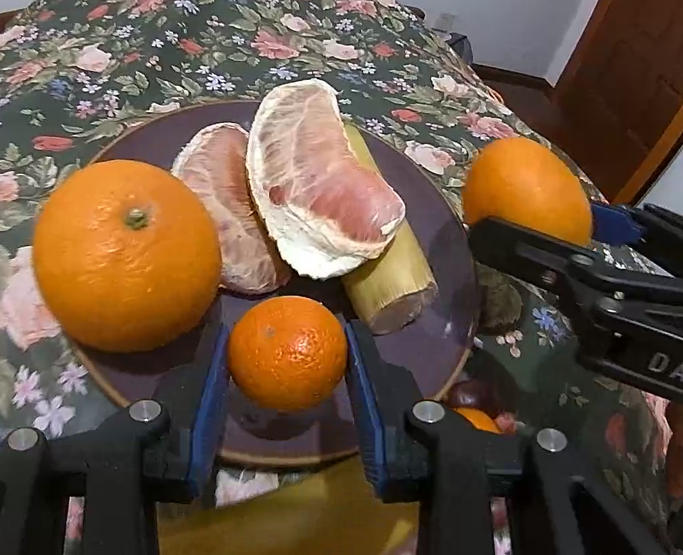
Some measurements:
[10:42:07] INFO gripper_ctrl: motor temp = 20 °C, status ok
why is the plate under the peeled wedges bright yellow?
it isn't yellow, the plate is a dark purple colour.
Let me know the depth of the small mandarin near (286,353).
roughly 10.4cm
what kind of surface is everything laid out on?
a floral tablecloth
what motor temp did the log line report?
20 °c
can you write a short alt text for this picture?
a gripper reaches toward a small orange fruit near a plate of peeled citrus wedges, while another gripper holds an orange fruit at the right.
